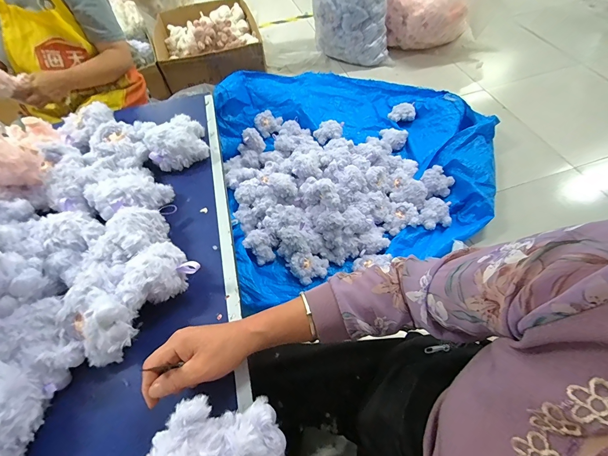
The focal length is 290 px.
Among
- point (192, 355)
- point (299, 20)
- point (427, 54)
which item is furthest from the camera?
point (299, 20)

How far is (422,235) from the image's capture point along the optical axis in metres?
1.050

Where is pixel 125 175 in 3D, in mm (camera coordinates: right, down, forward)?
(-314, -92, 512)

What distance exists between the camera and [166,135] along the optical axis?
0.554 metres

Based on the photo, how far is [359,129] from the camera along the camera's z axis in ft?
4.568

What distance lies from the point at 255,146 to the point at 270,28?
3.732 ft

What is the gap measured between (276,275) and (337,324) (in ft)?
2.215

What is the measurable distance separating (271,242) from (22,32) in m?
0.907

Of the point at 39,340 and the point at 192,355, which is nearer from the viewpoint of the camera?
the point at 192,355

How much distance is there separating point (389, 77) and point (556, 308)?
1774mm

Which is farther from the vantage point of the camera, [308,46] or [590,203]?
[308,46]

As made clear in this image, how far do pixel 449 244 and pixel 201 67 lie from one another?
1.272 meters

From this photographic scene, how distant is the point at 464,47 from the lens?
66.09 inches

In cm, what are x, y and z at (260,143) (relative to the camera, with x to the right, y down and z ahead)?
(-18.7, -36.0, 124.3)

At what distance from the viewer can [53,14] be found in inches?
30.71

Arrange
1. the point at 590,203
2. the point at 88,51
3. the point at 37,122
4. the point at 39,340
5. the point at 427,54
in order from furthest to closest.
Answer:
1. the point at 427,54
2. the point at 590,203
3. the point at 88,51
4. the point at 37,122
5. the point at 39,340

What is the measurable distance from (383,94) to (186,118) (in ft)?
3.753

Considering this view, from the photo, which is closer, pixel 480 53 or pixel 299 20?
pixel 480 53

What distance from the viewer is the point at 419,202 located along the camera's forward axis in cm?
108.9

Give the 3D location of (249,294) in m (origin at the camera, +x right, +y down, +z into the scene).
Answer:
(-0.172, 0.212, 0.929)

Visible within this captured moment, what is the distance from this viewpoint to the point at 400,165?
1199 mm

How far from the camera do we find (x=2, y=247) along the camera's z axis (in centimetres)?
40.5

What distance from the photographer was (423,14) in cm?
141.4
